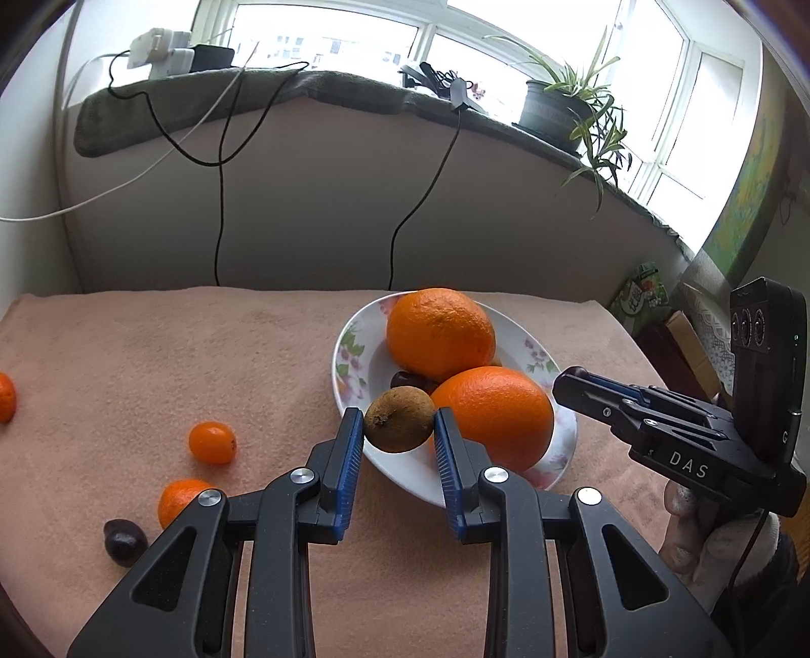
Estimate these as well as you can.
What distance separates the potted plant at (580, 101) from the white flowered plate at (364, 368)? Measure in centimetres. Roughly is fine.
~48 centimetres.
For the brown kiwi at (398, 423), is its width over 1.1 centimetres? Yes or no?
Yes.
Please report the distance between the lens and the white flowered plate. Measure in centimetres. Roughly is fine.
~20 centimetres.
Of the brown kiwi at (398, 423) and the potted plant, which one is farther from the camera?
The potted plant.
